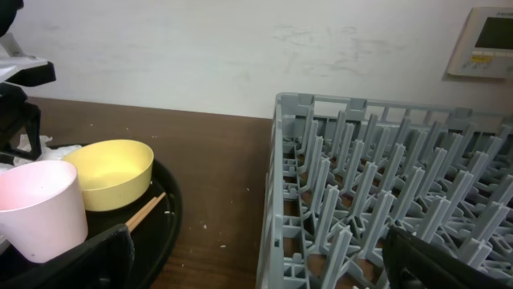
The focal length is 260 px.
Prompt: If the camera image were accidentally flipped horizontally twice, which side of the gripper would the pink cup be on, right or left?
[1] left [2] right
Response: 1

Prompt: Suppose the right side of the image were blacked out. Would the pink cup be hidden?
[1] no [2] yes
Response: 1

